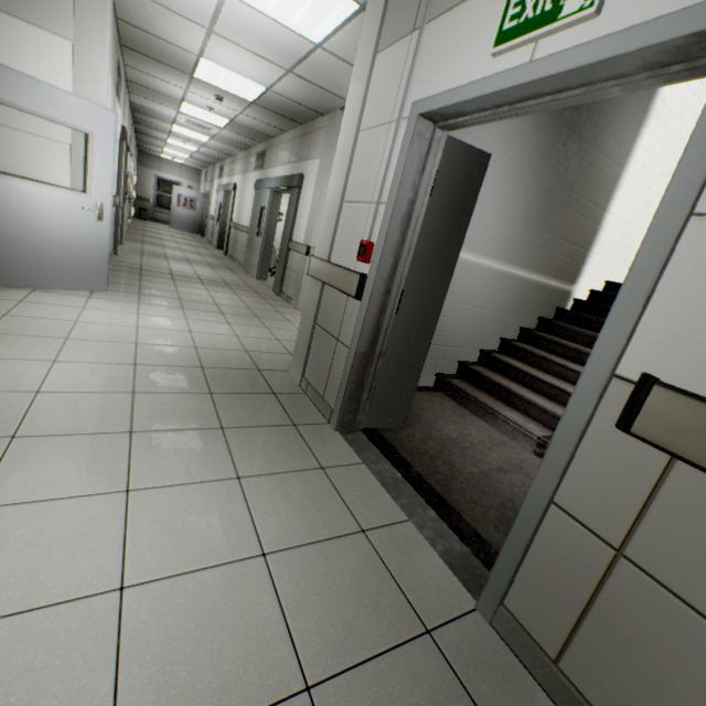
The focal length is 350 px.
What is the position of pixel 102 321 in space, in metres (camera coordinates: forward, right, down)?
(3.53, -2.51, -0.31)

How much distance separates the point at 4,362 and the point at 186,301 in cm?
281

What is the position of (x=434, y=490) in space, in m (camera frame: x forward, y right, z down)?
(2.21, 0.51, 0.86)

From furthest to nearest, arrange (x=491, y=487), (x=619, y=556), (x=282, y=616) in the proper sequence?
1. (x=491, y=487)
2. (x=282, y=616)
3. (x=619, y=556)

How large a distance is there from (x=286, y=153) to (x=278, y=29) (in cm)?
399

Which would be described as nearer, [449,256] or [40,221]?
[449,256]

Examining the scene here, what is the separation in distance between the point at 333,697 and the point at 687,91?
695 cm

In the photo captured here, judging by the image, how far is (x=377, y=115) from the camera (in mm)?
2438

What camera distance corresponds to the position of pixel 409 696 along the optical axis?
1.13 m

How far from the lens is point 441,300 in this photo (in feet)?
8.48

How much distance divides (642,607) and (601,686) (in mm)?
320

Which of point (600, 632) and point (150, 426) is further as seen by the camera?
point (150, 426)

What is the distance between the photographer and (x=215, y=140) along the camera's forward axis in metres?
10.5

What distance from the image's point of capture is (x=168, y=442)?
2014 mm

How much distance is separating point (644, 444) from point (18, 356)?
11.7ft

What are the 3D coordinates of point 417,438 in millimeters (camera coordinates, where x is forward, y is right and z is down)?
(2820, 516, 683)

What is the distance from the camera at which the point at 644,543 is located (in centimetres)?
105

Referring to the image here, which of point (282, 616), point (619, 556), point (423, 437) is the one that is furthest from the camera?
point (423, 437)

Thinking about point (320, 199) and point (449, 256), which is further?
point (320, 199)

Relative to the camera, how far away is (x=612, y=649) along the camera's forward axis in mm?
1096

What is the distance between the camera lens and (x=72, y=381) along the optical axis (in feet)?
7.79

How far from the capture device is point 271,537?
1574 millimetres

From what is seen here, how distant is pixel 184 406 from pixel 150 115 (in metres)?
10.6
